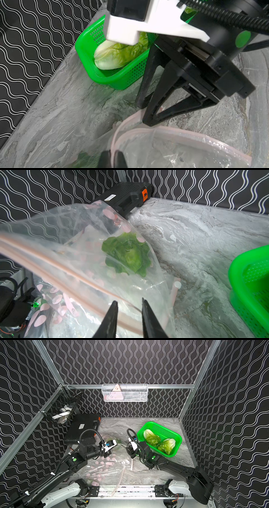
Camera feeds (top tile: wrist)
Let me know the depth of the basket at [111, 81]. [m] 0.395
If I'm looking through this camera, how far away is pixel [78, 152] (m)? 0.403
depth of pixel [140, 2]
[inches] 4.6
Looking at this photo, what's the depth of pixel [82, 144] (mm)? 411
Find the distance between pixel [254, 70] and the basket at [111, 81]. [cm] 32.0
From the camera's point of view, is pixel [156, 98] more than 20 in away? no
